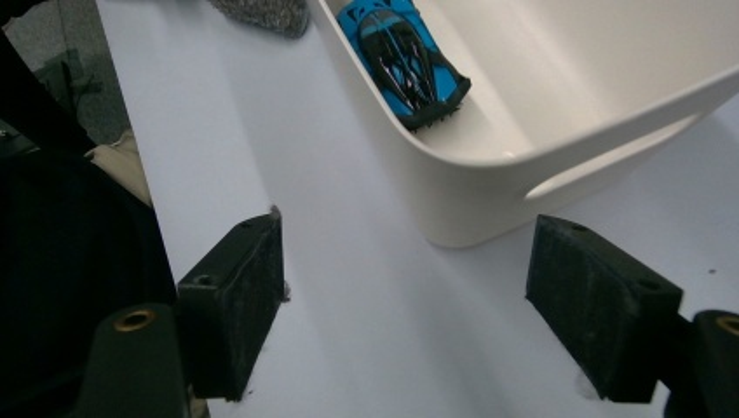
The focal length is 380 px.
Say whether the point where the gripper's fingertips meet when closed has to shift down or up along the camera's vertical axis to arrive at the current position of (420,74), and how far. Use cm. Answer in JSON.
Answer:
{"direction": "up", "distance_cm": 10.5}

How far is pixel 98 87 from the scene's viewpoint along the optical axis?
49.19 inches

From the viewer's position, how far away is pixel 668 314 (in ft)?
0.207

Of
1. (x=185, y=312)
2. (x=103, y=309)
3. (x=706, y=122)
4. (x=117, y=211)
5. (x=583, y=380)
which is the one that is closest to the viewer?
(x=185, y=312)

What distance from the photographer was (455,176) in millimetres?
135

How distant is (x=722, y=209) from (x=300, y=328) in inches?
11.53

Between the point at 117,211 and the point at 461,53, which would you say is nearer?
the point at 461,53

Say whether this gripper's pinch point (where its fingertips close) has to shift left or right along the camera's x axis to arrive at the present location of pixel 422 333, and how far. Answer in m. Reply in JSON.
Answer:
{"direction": "right", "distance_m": 0.026}

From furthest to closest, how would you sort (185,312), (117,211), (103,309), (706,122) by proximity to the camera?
(117,211) > (103,309) > (706,122) > (185,312)

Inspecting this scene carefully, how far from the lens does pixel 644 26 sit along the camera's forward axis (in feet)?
0.799

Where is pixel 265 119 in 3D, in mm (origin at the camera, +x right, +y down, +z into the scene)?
(-87, -76, 320)

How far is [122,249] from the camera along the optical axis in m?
0.375

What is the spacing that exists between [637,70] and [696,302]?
155 mm

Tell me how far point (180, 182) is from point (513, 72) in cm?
28.5

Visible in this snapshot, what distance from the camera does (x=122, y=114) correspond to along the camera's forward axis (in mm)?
1199

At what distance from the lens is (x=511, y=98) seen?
11.59 inches

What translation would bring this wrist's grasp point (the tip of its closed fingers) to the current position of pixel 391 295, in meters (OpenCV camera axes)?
(0.006, 0.053, 0.147)

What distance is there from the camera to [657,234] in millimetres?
249

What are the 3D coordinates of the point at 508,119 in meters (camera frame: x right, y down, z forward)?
(0.107, -0.069, 0.291)

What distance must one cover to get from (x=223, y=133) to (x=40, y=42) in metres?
1.569

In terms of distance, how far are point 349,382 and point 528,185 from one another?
0.551ft

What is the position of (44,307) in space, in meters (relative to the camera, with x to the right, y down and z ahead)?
(-0.286, 0.087, 0.332)

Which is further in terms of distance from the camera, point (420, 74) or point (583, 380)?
point (420, 74)

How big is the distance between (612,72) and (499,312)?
19.1 cm

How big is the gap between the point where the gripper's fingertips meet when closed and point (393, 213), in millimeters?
167

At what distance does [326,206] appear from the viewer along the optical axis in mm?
287
